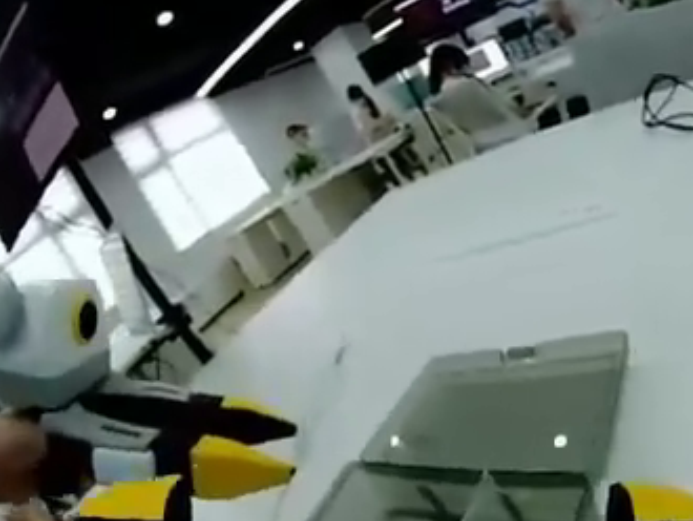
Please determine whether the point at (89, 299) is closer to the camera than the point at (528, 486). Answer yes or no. no
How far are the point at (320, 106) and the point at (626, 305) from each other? Best guess: 251.7 inches.
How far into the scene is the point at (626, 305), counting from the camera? I'd say 11.8 inches.
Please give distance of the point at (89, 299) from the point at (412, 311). 15.1 inches or so.
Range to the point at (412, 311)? Roughly 20.7 inches from the viewpoint.
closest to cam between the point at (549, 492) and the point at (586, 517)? It's the point at (586, 517).
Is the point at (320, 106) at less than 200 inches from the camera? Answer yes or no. no
